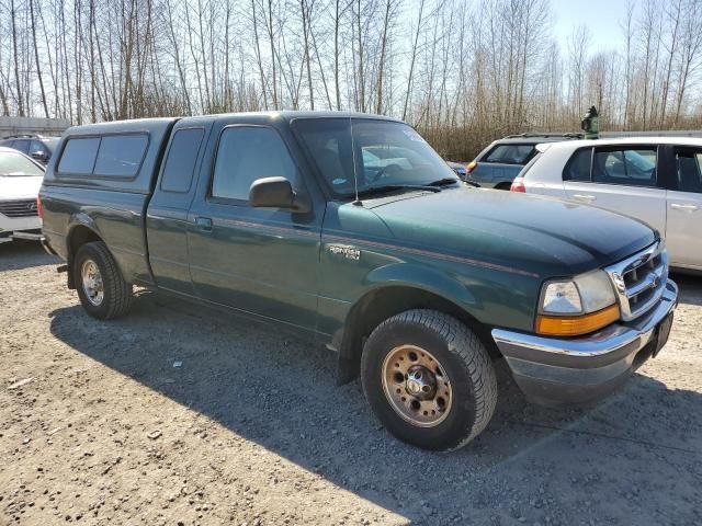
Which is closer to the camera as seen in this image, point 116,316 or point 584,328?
point 584,328

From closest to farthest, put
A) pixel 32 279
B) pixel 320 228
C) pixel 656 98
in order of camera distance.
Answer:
pixel 320 228, pixel 32 279, pixel 656 98

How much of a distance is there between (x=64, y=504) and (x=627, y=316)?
9.55 ft

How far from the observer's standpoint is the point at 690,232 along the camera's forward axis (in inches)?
218

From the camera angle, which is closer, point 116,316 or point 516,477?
point 516,477

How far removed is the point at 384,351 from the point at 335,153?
1.34 meters

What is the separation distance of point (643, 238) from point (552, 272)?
3.03 ft

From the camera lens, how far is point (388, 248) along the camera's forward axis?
2891 mm

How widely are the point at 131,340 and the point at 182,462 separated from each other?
2069 millimetres

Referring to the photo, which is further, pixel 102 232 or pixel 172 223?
pixel 102 232

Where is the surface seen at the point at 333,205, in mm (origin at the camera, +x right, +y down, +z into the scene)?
(-101, -342, 3193)

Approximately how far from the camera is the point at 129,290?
16.5ft

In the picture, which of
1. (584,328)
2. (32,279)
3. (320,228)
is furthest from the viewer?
(32,279)

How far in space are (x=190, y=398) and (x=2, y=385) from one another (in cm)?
146

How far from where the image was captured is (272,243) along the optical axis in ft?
11.2

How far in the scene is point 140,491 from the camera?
2.70m

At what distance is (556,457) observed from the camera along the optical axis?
288cm

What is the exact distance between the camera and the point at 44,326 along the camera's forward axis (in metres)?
5.13

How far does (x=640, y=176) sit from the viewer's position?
5.95 m

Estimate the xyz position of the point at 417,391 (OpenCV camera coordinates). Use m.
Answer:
(0.36, 0.70, 2.90)

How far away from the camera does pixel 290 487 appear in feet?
8.88

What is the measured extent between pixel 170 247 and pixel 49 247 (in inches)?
90.4

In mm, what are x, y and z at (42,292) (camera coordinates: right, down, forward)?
(-3616, 340, 6301)
